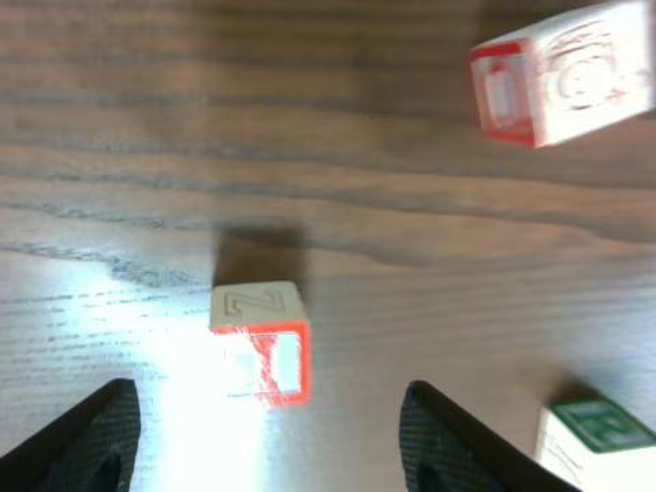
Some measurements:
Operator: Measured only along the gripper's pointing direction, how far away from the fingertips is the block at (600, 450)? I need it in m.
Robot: 0.045 m
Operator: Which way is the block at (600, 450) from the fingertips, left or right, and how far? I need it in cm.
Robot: 12.7 cm right
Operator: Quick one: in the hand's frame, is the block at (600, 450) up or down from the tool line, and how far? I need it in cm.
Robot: 7.0 cm down
